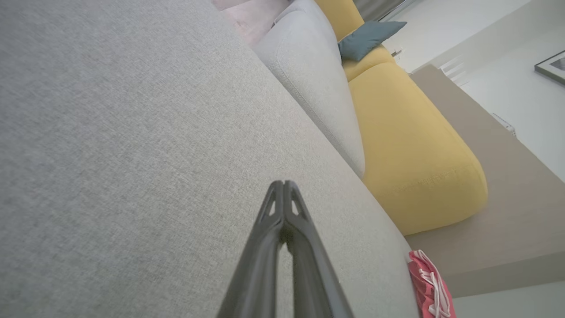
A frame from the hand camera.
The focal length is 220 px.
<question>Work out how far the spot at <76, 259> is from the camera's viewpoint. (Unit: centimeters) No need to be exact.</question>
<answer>11 centimeters</answer>
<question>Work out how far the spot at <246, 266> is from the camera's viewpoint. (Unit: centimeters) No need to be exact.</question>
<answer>6 centimeters</answer>
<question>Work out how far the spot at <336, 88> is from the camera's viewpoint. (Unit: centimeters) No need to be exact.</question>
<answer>87 centimeters</answer>
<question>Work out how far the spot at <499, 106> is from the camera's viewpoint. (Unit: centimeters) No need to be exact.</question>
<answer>132 centimeters</answer>
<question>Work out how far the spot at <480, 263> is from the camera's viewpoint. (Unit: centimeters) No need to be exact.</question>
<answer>71 centimeters</answer>
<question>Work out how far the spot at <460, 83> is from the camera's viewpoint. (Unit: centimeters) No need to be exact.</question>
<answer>168 centimeters</answer>
